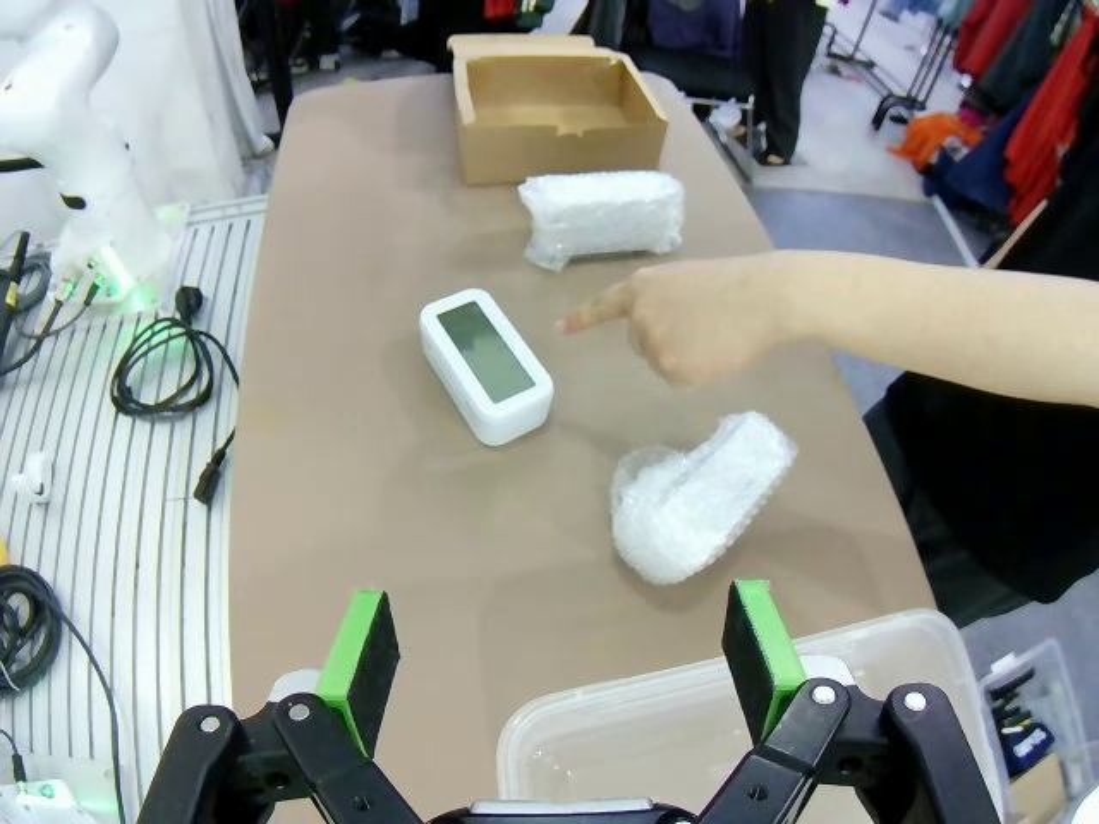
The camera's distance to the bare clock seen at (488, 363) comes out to 52 cm.
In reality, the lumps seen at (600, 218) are 9 cm wide.
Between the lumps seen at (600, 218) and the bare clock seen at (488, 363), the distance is 21 cm.
